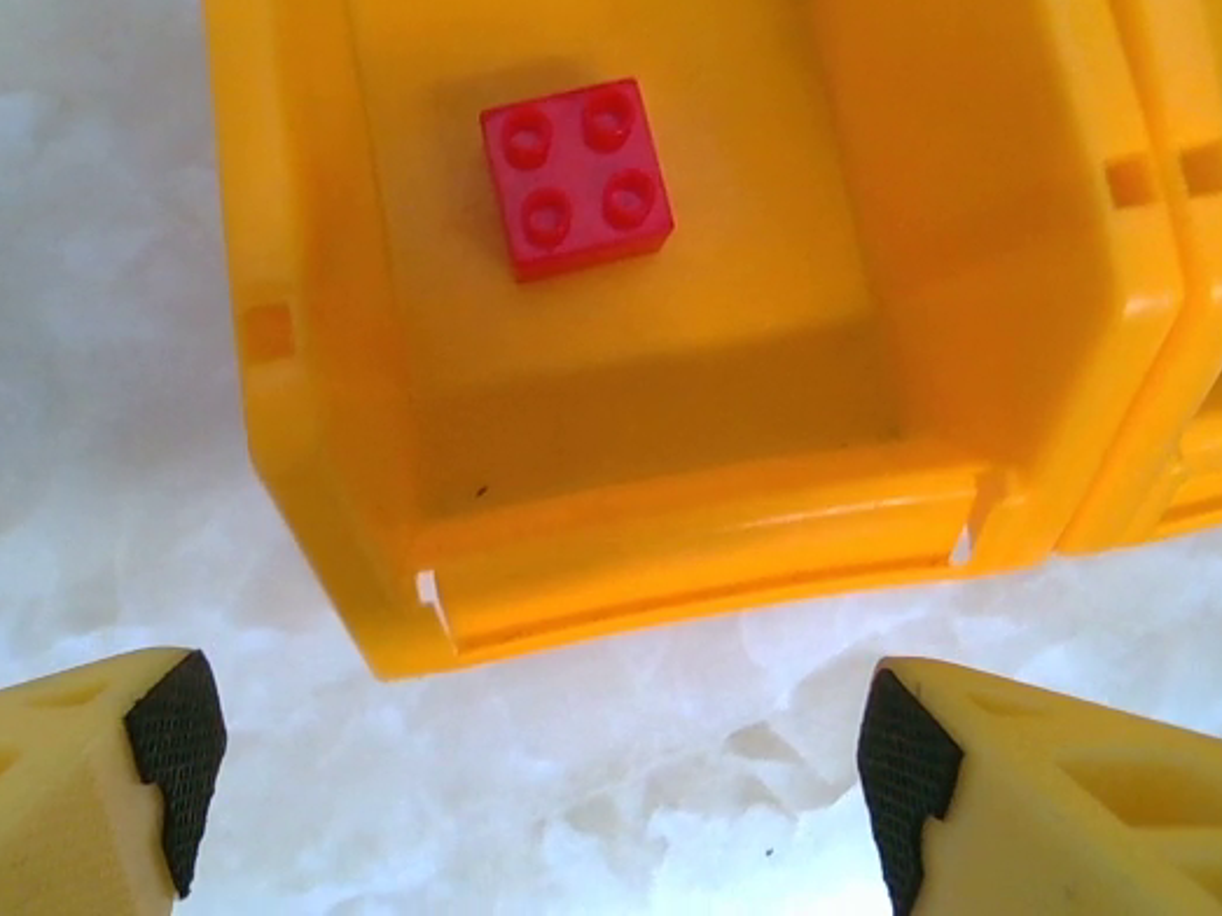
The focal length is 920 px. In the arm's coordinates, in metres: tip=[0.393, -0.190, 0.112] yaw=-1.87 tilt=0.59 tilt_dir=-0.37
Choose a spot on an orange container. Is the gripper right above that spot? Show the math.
Orange container: at (688, 578)
Where the gripper would land: (522, 619)
Offset right in the image ≈ 0.028 m
Offset up in the image ≈ 0.007 m
Image right, in the arm's axes = (cos(yaw), sin(yaw)) = (cos(-1.87), sin(-1.87)) = (-0.295, -0.956)
Image up, in the arm's axes = (-sin(yaw), cos(yaw)) = (0.956, -0.295)
Move = offset right × image right + offset up × image up = 0.028 × (-0.295, -0.956) + 0.007 × (0.956, -0.295) = (-0.002, -0.029) m
Target = tip + move = (0.393, -0.190) + (-0.002, -0.029) = (0.391, -0.219) m
Distance to move = √((-0.002)² + (-0.029)²) = 0.029 m
Lined up (within 0.02 m)? 0.029 ≥ 0.02, so no
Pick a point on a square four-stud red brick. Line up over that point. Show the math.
Square four-stud red brick: at (578, 178)
Where the gripper would land: (522, 619)
Offset right in the image ≈ 0.011 m
Offset up in the image ≈ 0.080 m
Image right, in the arm's axes = (cos(yaw), sin(yaw)) = (cos(-1.87), sin(-1.87)) = (-0.295, -0.956)
Image up, in the arm's axes = (-sin(yaw), cos(yaw)) = (0.956, -0.295)
Move = offset right × image right + offset up × image up = 0.011 × (-0.295, -0.956) + 0.080 × (0.956, -0.295) = (0.073, -0.034) m
Target = tip + move = (0.393, -0.190) + (0.073, -0.034) = (0.466, -0.224) m
Distance to move = √(0.073² + (-0.034)²) = 0.081 m
Lined up before the move (within 0.02 m)? 0.081 ≥ 0.02, so no
